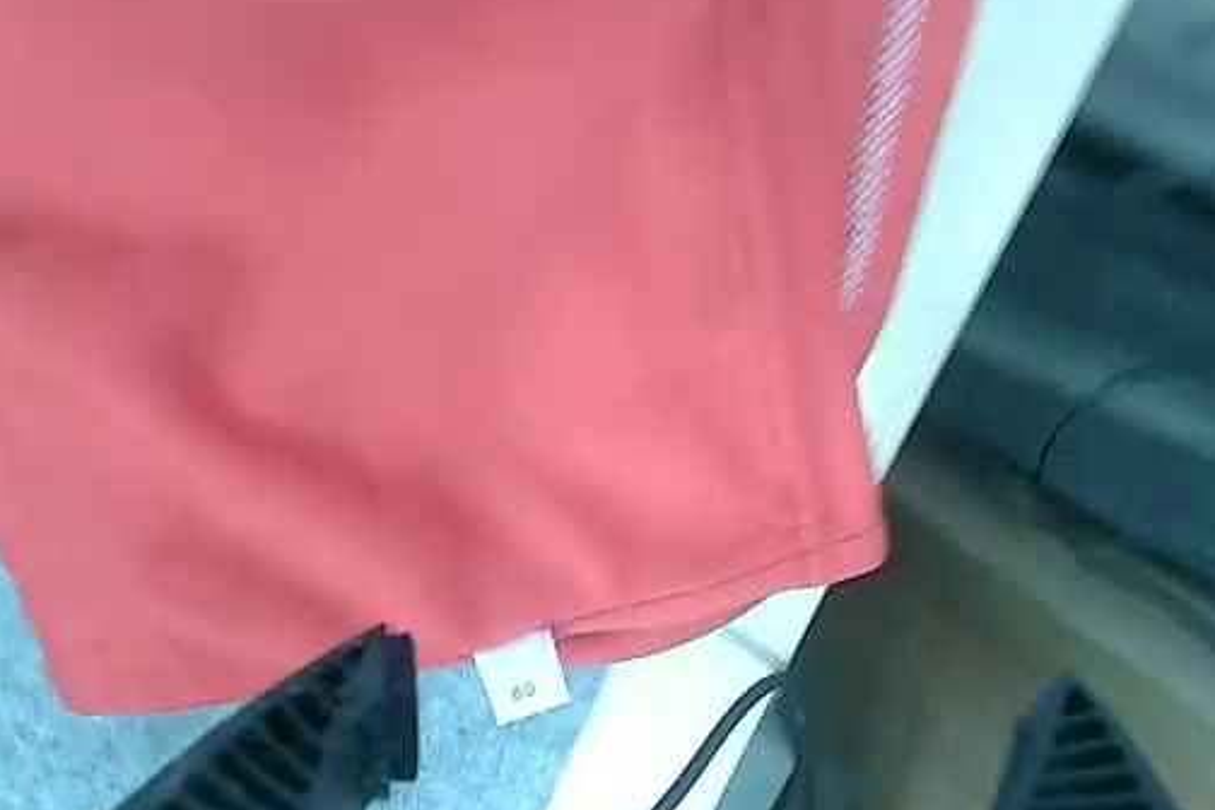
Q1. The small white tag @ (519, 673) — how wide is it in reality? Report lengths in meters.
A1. 0.018 meters.

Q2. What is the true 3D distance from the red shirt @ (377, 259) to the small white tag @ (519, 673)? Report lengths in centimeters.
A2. 9.2 centimeters.

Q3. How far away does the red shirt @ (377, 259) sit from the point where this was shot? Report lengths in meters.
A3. 0.210 meters.

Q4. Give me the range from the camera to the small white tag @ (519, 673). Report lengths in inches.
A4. 9.3 inches.

